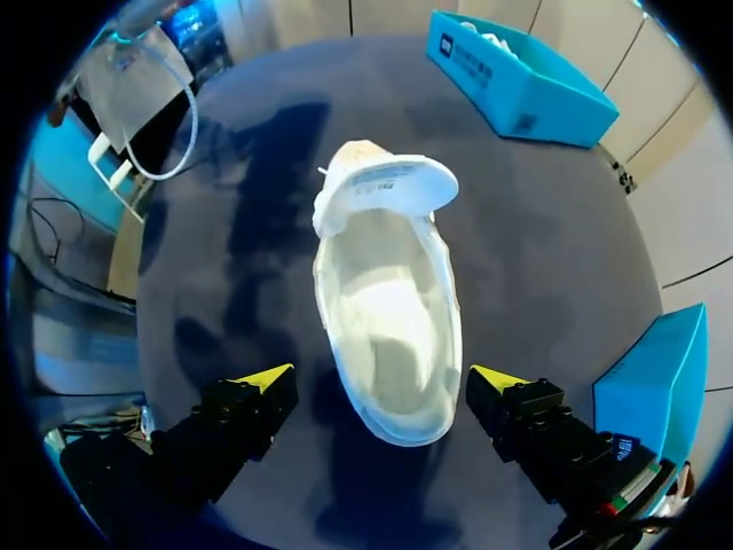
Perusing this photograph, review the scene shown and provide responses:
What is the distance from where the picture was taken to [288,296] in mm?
244

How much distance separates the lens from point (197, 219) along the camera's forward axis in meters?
0.27

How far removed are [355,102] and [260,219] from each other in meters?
0.26

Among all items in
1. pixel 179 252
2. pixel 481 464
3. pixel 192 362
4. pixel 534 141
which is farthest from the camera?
pixel 534 141

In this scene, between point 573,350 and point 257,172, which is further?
point 257,172

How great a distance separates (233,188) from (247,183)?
0.03 meters

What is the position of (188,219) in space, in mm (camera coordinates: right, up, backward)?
(-294, 95, -268)

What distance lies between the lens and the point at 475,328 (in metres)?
0.24

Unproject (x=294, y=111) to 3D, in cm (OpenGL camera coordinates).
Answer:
(-15.3, 29.7, -32.4)

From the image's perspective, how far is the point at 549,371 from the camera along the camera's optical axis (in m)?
0.23

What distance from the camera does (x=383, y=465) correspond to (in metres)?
0.20

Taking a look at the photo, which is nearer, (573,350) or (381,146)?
(573,350)

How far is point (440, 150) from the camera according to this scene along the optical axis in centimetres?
29.9

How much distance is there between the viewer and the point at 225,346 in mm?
228

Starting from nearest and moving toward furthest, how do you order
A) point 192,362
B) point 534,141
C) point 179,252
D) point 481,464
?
point 481,464, point 192,362, point 179,252, point 534,141

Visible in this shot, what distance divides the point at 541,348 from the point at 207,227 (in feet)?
1.50

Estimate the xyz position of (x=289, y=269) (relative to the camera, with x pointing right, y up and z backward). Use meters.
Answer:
(-0.103, 0.013, -0.251)

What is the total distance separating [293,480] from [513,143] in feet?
1.88

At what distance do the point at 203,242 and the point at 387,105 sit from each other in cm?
35.5

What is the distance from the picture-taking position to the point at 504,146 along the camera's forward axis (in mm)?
310

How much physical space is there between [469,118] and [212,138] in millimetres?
474

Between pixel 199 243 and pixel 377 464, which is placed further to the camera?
pixel 199 243

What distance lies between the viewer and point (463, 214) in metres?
0.27
